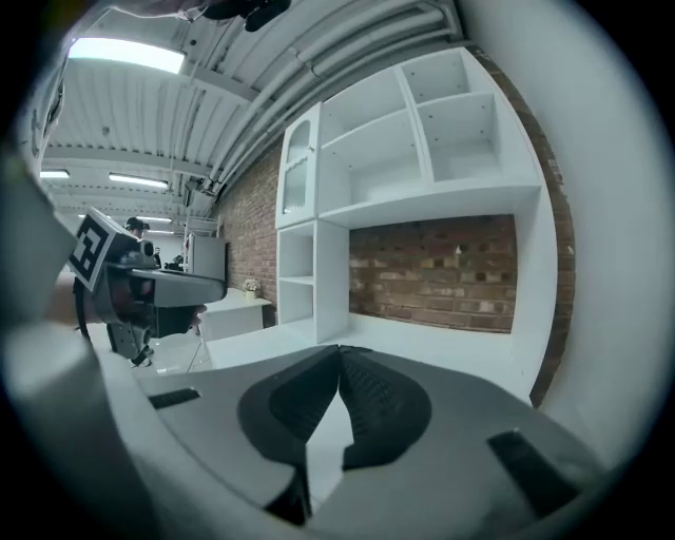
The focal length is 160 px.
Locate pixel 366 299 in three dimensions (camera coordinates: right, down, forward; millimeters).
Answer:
(157, 171, 823)

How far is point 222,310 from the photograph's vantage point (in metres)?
1.042

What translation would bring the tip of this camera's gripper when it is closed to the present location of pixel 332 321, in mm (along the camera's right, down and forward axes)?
(-10, 189, 580)

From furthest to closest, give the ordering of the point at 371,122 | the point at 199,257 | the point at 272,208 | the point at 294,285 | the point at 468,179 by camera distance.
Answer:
the point at 199,257
the point at 272,208
the point at 294,285
the point at 371,122
the point at 468,179

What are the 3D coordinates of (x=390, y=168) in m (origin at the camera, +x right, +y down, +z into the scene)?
(0.251, -0.458, 0.652)

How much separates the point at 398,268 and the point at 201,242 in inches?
107.66

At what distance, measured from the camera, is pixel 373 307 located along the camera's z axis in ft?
2.611

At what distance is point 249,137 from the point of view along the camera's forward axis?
1.394 m

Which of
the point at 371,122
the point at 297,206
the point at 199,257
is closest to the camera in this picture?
the point at 371,122

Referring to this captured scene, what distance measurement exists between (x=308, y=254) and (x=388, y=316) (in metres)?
0.552

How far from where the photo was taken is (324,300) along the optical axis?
25.34 inches

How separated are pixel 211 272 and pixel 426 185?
2.848 meters

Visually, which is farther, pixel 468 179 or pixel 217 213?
pixel 217 213

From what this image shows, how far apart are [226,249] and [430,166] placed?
296.3 centimetres

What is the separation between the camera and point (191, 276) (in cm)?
13.4

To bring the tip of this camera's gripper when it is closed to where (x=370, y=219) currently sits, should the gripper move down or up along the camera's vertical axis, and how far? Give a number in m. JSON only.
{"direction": "up", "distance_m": 0.242}

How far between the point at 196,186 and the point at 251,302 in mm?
3221

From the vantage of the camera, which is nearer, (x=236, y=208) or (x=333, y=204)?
(x=333, y=204)

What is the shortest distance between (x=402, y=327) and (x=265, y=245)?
141.5 centimetres

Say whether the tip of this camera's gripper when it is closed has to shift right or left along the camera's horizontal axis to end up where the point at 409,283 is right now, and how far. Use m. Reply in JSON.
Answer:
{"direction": "right", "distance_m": 0.340}

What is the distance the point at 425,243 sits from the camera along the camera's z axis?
64.2 cm

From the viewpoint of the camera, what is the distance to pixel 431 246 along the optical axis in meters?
0.626

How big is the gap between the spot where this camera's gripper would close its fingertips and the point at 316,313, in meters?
0.527

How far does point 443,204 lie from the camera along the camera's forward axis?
1.331 feet

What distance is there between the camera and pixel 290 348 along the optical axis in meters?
0.561

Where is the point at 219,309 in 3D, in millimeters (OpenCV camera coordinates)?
(-901, 332, 1049)

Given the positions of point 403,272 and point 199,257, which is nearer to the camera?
point 403,272
